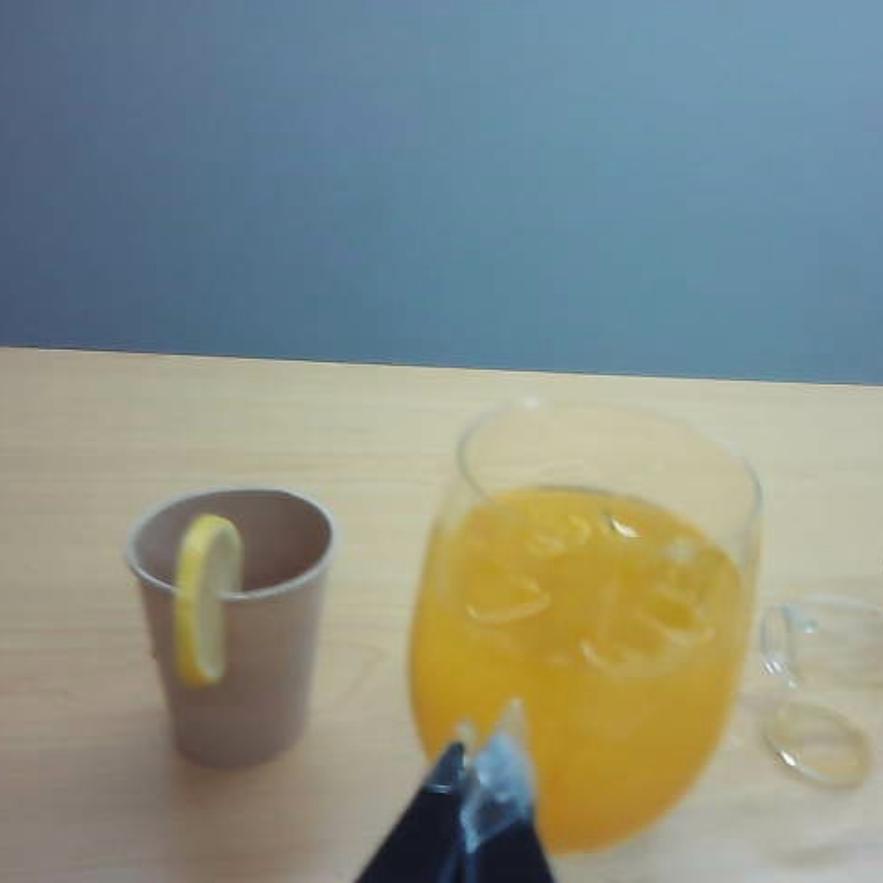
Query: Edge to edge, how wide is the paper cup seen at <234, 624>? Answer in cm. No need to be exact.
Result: Around 6 cm across.
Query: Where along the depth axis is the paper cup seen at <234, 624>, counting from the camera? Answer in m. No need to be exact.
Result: The paper cup seen at <234, 624> sits about 0.29 m away.
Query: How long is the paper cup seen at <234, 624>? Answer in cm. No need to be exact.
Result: Roughly 11 cm.
